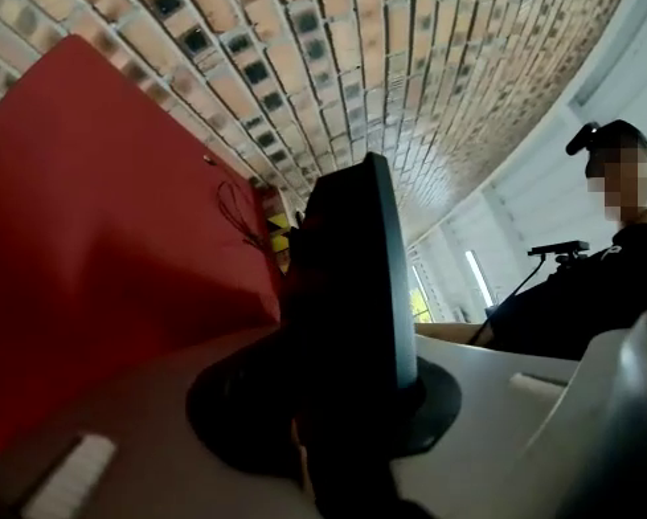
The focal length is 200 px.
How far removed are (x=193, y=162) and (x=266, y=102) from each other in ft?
0.661

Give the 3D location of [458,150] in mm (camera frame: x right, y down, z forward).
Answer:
(722, -552, 837)

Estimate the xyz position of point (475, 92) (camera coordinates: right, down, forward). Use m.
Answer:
(0.539, -0.555, 0.442)

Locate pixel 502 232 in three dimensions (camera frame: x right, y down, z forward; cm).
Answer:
(229.1, -26.3, 205.9)

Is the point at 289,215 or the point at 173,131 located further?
the point at 289,215

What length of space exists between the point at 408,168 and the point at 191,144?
0.909 metres

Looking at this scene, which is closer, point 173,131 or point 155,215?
point 155,215

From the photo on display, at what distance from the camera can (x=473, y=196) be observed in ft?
7.245

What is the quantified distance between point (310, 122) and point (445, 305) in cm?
638.4

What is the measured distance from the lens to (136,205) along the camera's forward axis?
0.194m

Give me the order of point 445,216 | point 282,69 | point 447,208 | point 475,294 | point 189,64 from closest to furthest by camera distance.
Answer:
1. point 189,64
2. point 282,69
3. point 447,208
4. point 445,216
5. point 475,294

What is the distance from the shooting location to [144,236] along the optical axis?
20.0cm

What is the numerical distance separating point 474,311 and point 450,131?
15.475ft

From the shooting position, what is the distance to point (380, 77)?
1.141ft

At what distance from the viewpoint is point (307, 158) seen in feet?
1.880

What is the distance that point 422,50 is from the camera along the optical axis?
0.284 m

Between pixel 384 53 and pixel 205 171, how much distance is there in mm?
475

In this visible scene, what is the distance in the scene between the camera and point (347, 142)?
21.94 inches

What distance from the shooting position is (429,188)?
4.209ft

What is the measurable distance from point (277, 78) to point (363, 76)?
0.658 feet

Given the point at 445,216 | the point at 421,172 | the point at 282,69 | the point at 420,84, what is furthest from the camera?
the point at 445,216

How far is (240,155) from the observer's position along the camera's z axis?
464 mm

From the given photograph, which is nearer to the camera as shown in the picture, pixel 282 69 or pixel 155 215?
pixel 155 215
